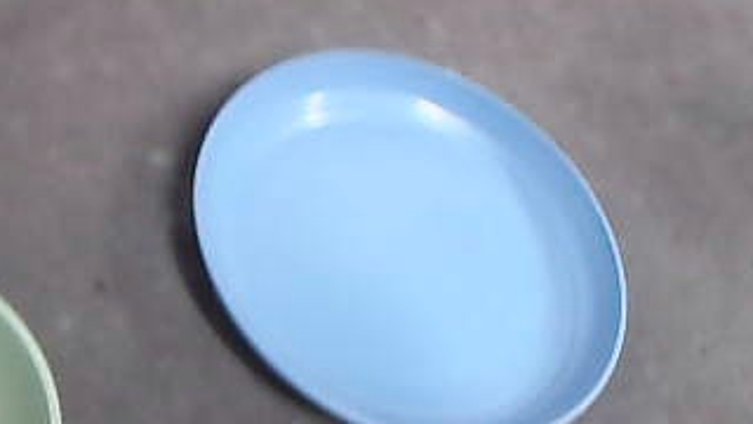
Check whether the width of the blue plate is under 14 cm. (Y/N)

N

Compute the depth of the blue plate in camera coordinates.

47.4 cm

